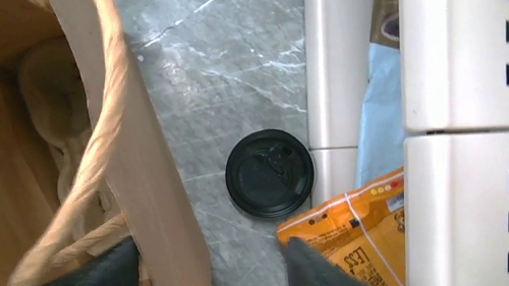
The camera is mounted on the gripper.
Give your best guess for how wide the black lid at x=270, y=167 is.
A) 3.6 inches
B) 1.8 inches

A

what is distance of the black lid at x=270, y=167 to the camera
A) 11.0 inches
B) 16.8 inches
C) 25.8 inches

B

